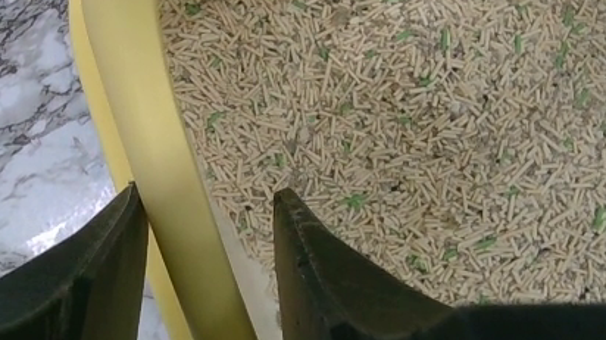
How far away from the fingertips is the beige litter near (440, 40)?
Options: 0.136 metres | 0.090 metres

0.136 metres

